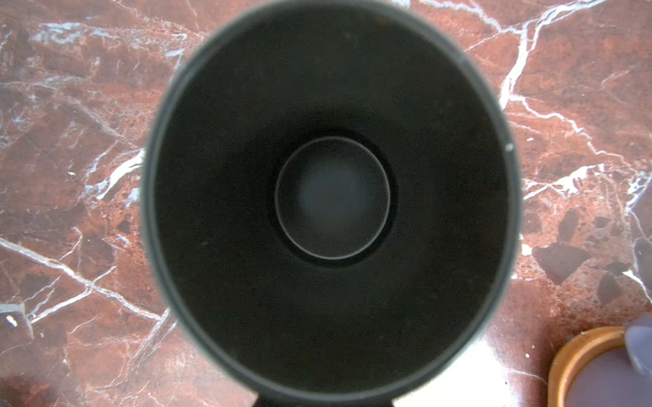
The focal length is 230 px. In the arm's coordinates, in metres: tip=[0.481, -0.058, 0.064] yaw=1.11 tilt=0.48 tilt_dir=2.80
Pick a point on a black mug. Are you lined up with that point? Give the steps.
Black mug: at (331, 195)
Spot straight below the gripper: (327, 288)
Gap right in the image ≈ 0.003 m
Gap up in the image ≈ 0.055 m
Image right, in the arm's axes = (cos(yaw), sin(yaw)) = (cos(1.11), sin(1.11)) = (0.445, 0.896)
Image up, in the arm's axes = (-sin(yaw), cos(yaw)) = (-0.896, 0.445)
Move = gap right · image right + gap up · image up = 0.003 · (0.445, 0.896) + 0.055 · (-0.896, 0.445) = (-0.048, 0.027) m
Goal = tip + move = (0.481, -0.058) + (-0.048, 0.027) = (0.433, -0.031) m
Distance to move = √((-0.048)² + 0.027²) = 0.055 m
Lined up (within 0.02 m)? 0.055 ≥ 0.02, so no
